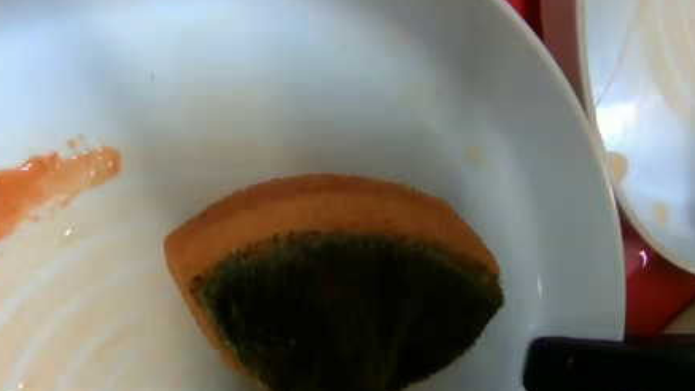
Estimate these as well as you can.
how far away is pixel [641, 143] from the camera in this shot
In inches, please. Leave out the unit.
5.4
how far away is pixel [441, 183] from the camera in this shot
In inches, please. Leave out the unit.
4.2
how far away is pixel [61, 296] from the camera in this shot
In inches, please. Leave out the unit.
3.3
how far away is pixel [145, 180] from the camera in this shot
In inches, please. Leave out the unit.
3.4
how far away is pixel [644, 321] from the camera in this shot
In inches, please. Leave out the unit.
6.2
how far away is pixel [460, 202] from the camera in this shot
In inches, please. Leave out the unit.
4.3
